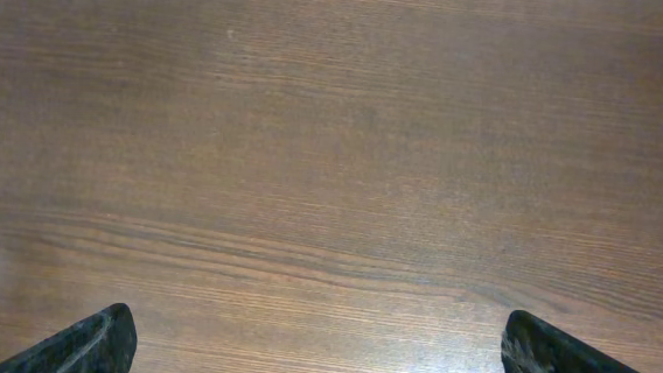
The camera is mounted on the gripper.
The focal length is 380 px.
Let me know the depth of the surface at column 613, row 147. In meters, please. About 0.364 m
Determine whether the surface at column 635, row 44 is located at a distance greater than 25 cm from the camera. Yes
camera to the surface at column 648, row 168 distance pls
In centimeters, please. About 36.2 cm
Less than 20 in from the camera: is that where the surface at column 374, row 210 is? Yes
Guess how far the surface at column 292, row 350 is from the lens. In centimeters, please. About 32.6 cm
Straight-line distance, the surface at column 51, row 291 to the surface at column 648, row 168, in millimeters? About 558 mm
